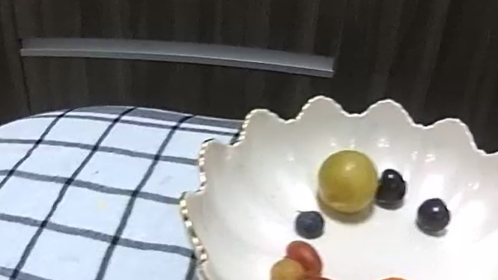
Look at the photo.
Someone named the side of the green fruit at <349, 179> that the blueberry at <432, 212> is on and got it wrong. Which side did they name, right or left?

left

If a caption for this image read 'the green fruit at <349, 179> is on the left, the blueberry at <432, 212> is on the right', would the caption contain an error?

no

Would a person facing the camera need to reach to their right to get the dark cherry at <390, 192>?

no

